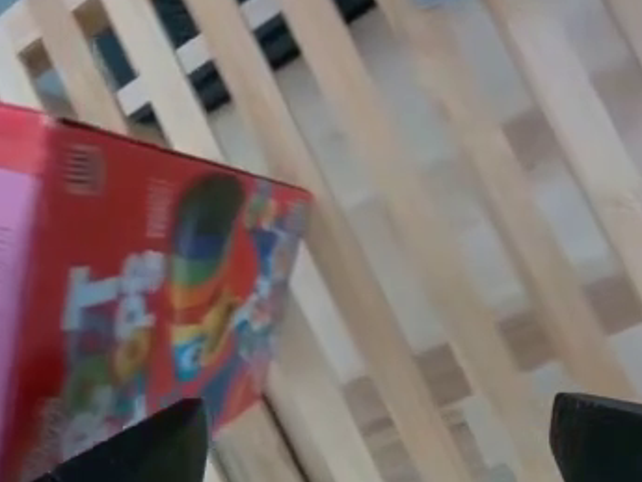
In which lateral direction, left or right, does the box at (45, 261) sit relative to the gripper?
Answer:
left
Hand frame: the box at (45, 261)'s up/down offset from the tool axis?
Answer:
Should be 0.033 m up.
